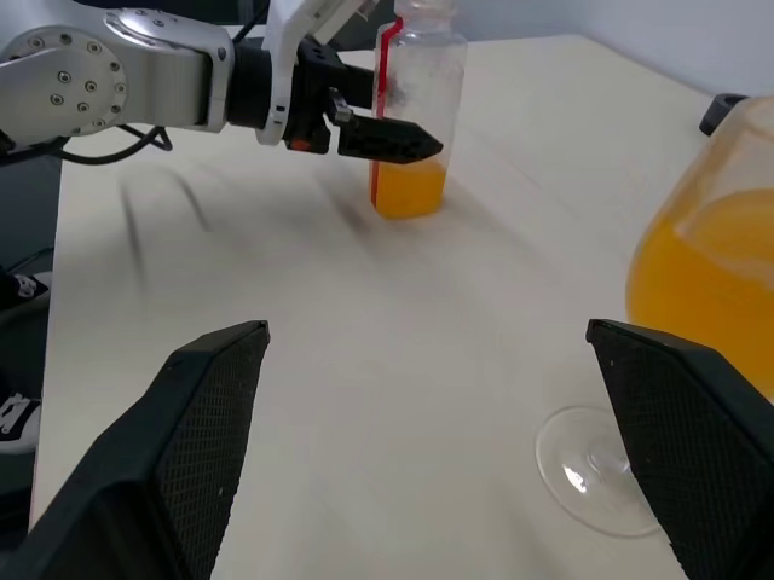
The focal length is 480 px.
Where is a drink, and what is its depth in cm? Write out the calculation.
Pixel: (409, 190)
Edge pixels: (372, 192), (443, 187)
Size in pixels = sqrt((443 - 372)^2 + (192 - 187)^2) = 71 px
Actual size ≈ 5.7 cm
Distance from the camera = focal length * actual size / size in pixels = 480 * 5.7 / 71 = 38.5 cm
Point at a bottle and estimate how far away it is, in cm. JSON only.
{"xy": [420, 53], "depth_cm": 30.4}
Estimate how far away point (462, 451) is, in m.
0.248
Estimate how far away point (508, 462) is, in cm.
24.5
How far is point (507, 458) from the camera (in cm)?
24.6
